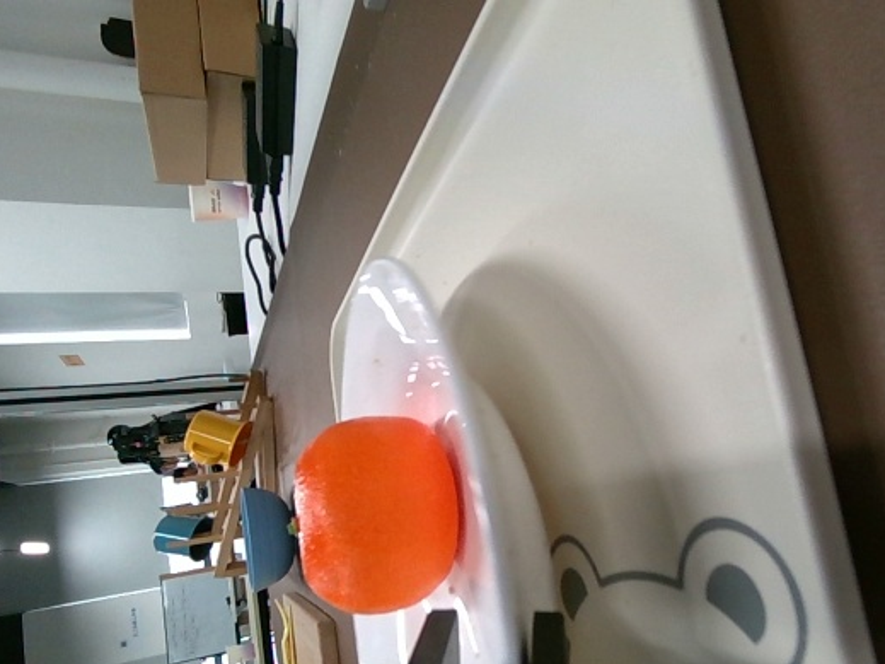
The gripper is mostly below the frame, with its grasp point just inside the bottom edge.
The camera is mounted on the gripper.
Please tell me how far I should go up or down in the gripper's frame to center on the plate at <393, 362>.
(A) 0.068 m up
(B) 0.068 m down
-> A
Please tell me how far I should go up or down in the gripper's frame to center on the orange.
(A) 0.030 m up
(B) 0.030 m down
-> A
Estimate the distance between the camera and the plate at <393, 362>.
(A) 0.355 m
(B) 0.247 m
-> B
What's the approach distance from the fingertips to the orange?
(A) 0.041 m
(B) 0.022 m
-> A
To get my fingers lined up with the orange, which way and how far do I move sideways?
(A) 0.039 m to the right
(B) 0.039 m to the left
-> B
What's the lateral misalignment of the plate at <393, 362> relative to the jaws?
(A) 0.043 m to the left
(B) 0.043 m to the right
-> A
